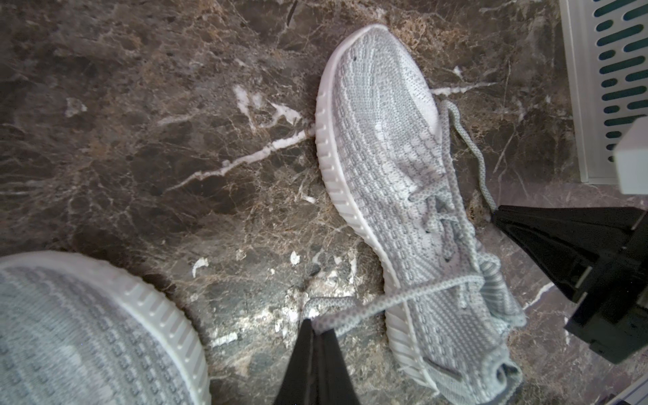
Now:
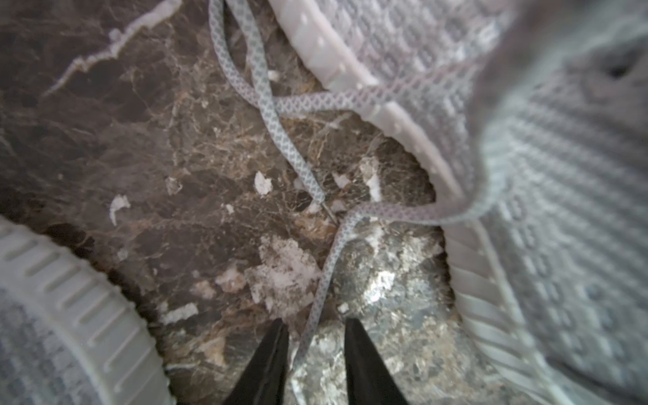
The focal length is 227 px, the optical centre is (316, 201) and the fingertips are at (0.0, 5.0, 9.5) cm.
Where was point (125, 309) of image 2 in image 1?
[195, 337]
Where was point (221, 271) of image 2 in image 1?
[259, 310]
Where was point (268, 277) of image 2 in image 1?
[287, 315]
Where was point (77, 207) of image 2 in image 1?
[169, 263]
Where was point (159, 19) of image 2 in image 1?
[255, 159]
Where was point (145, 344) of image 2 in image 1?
[204, 361]
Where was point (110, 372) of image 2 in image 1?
[195, 379]
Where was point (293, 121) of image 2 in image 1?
[318, 225]
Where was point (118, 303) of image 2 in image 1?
[191, 332]
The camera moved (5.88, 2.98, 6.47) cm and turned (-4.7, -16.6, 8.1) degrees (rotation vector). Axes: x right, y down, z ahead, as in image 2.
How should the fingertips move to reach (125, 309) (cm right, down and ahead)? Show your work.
Same point in image 1: (195, 337)
Lens distortion: small
Without the rotation = (195, 337) rotated by (4.7, 16.6, -8.1) degrees = (289, 312)
Disparity in x = 289 - 125 = 164 px
Pixels from centre = 289 - 316 = -27 px
Depth = (focal length × move right - pixels from centre × move ahead) / disparity = (227 × 5.88 - (-27) × 6.47) / 164 = (1334.76 - (-174.69)) / 164 = 1509.45 / 164 = 9.2 cm
Right of the camera ≈ -7.7 cm
Down from the camera ≈ 4.1 cm
From the fingertips = (right, down, depth) - fingertips = (-7.7, 4.1, 9.2) - (0.0, 5.0, 9.5) = (-7.7, -0.9, -0.3) cm
Would closing now pinch that exact spot? no
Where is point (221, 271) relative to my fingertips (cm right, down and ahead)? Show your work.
Same point in image 1: (259, 310)
Lens distortion: small
Without the rotation = (259, 310) rotated by (4.7, 16.6, -8.1) degrees = (340, 288)
Disparity in x = 340 - 221 = 119 px
Pixels from centre = 340 - 316 = 24 px
Depth = (focal length × move right - pixels from centre × move ahead) / disparity = (227 × 5.88 - 24 × 6.47) / 119 = (1334.76 - 155.28) / 119 = 1179.48 / 119 = 9.9 cm
Right of the camera ≈ -4.1 cm
Down from the camera ≈ 2.9 cm
From the fingertips = (right, down, depth) - fingertips = (-4.1, 2.9, 9.9) - (0.0, 5.0, 9.5) = (-4.1, -2.1, 0.4) cm
Would closing now pinch that exact spot? maybe
